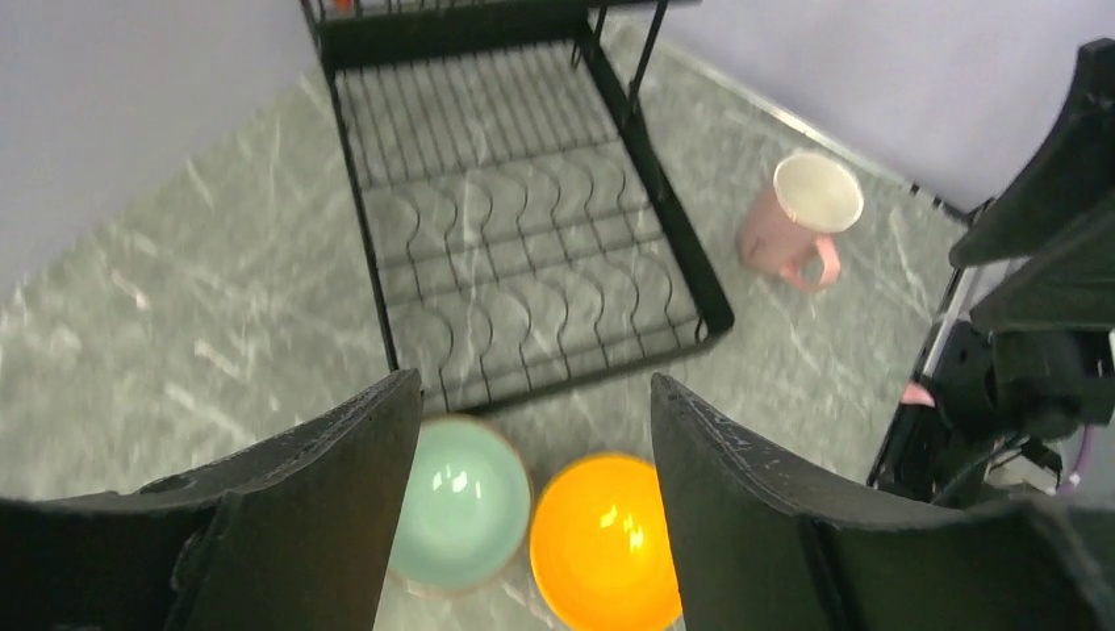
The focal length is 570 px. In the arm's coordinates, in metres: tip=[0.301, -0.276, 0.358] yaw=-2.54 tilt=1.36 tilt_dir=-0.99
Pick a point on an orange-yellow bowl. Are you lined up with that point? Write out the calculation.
Orange-yellow bowl: at (601, 561)
Going straight down, the gripper lands at: (502, 527)
Offset right in the picture ~ 0.076 m
Offset up in the picture ~ -0.020 m
Picture right, in the arm's axes = (cos(yaw), sin(yaw)) = (cos(-2.54), sin(-2.54)) = (-0.824, -0.566)
Picture up, in the arm's axes = (-sin(yaw), cos(yaw)) = (0.566, -0.824)
Move = offset right * picture right + offset up * picture up = 0.076 * (-0.824, -0.566) + (-0.020) * (0.566, -0.824) = (-0.074, -0.027) m
Target = tip + move = (0.301, -0.276) + (-0.074, -0.027) = (0.227, -0.303) m
Distance to move = sqrt((-0.074)**2 + (-0.027)**2) = 0.079 m
Lined up (within 0.02 m)? 0.079 >= 0.02, so no
